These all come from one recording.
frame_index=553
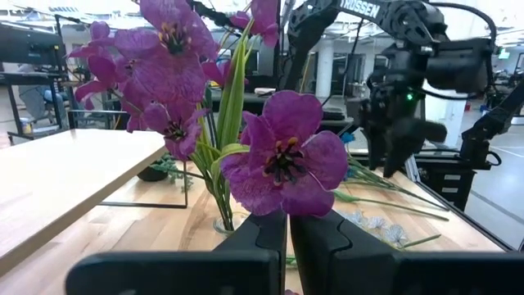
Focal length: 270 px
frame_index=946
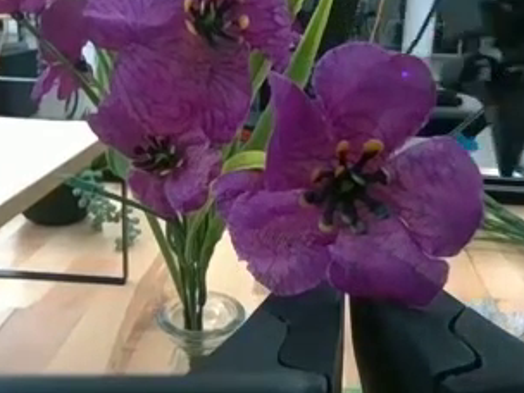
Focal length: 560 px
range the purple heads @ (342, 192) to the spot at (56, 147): 344 mm
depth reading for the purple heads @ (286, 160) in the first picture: 79 mm
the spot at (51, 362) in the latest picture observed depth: 392 mm
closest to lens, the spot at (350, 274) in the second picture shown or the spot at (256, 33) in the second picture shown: The spot at (350, 274) in the second picture shown
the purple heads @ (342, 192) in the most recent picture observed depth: 87 mm
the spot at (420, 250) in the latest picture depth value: 84 mm
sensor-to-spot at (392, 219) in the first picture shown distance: 470 mm
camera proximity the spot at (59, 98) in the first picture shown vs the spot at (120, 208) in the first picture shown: The spot at (120, 208) in the first picture shown
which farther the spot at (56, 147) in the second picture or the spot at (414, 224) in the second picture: The spot at (56, 147) in the second picture
